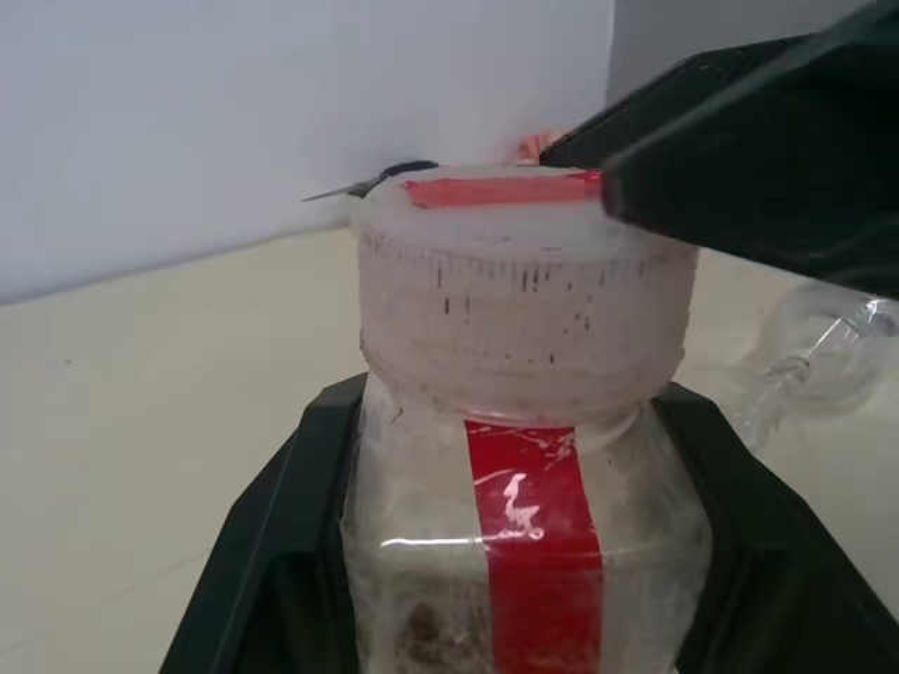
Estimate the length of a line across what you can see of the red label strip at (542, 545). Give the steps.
Actual span: about 1.2 cm
Opposite edges: (485, 553), (598, 539)
Span in pixels = sqrt((598 - 485)^2 + (553 - 539)^2) = 114 px
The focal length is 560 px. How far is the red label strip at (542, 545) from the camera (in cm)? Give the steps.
Distance = focal length * actual span / span in pixels = 560 * 1.2 / 114 = 5.9 cm
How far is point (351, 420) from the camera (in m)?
0.07
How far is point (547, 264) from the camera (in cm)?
5.4
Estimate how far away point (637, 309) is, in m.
0.06
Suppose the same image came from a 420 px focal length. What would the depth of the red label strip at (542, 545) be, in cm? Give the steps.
Distance = focal length * actual span / span in pixels = 420 * 1.2 / 114 = 4.4 cm
